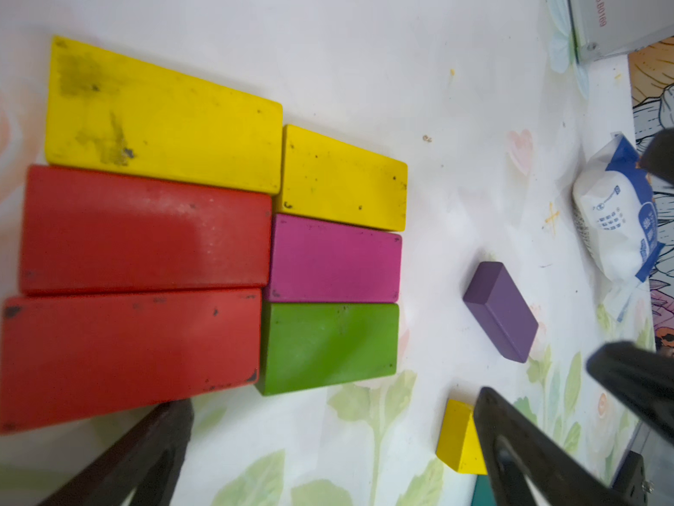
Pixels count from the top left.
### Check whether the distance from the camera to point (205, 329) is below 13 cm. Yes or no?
Yes.

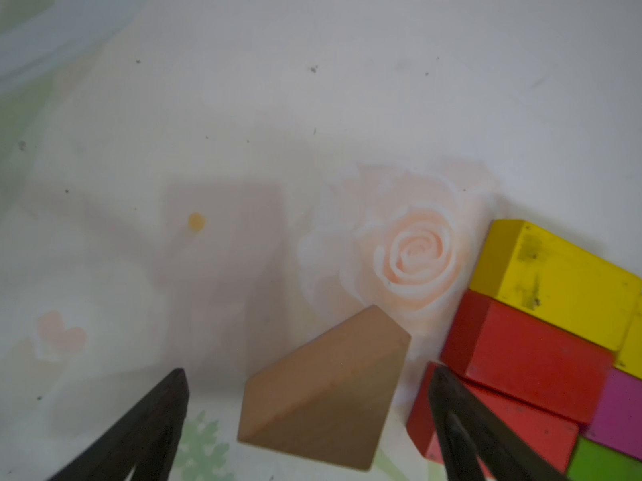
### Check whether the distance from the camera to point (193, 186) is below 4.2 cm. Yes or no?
No.

